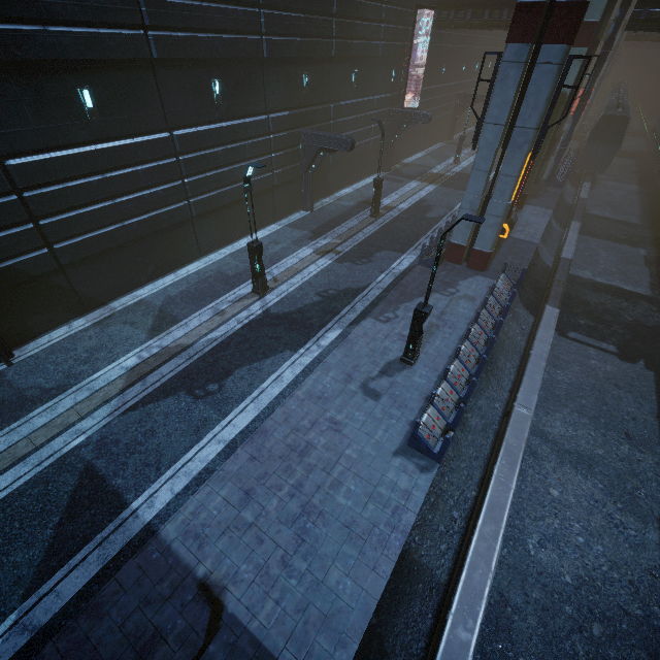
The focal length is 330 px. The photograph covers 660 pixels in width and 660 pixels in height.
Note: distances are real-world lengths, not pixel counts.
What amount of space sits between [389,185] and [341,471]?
82.9 ft

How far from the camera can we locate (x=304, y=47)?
17.9m

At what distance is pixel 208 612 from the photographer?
22.4ft

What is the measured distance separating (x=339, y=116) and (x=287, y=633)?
26.3 m

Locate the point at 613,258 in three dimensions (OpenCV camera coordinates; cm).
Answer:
(1835, -465, 2139)

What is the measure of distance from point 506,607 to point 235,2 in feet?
75.5

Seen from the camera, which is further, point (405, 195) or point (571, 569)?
point (405, 195)

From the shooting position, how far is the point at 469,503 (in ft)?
31.4

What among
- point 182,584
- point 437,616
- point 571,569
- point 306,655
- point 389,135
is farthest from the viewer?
point 389,135

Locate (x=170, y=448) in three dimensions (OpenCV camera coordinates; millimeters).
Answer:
(-4606, 3413, 9539)

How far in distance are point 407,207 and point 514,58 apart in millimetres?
11895

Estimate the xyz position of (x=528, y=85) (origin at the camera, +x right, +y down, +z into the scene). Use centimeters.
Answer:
(755, -932, 1255)

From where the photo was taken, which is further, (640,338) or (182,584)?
(640,338)

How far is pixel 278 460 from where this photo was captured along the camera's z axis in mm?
9344

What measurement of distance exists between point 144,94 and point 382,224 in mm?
14106

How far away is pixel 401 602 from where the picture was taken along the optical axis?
24.8 feet

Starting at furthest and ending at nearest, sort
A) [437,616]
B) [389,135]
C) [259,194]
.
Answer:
1. [389,135]
2. [259,194]
3. [437,616]

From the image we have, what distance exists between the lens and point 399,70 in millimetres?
27078

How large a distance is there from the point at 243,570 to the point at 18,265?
12301mm

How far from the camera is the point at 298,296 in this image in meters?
15.4

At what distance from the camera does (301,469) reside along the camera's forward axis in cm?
916

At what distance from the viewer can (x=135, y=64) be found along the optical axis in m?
12.1
